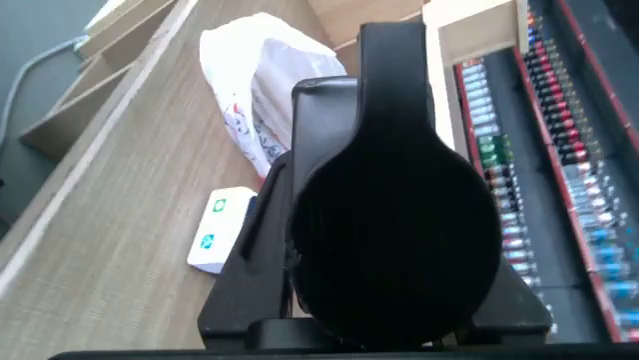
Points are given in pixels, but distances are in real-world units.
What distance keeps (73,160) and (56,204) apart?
0.044 meters

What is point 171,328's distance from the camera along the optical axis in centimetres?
33.9

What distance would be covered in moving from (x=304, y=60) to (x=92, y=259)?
36.3 centimetres

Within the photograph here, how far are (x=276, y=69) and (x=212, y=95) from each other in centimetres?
11.9

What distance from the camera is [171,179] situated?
369 mm

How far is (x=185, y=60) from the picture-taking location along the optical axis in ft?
1.367

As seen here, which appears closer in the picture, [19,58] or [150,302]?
[150,302]

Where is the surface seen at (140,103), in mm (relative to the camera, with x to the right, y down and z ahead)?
(-192, -80, 351)

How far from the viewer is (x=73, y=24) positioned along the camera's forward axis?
1.010m

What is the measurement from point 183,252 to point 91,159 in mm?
134

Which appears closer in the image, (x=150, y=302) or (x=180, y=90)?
(x=150, y=302)

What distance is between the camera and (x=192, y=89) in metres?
0.419

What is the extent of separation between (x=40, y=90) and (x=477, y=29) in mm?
1168

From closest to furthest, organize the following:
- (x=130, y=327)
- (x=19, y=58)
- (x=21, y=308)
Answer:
(x=21, y=308)
(x=130, y=327)
(x=19, y=58)

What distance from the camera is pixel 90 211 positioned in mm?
290

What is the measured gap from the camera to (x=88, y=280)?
27.8cm

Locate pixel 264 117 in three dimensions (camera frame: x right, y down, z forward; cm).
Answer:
(-8.8, -9.9, 53.4)

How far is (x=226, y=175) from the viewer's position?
0.449 meters

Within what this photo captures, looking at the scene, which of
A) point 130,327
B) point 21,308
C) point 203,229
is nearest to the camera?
point 21,308

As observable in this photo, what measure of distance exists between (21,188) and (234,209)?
79.7 cm

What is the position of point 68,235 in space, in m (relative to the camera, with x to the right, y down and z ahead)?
(-0.209, 0.048, 0.271)

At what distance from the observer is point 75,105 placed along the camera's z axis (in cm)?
71.0
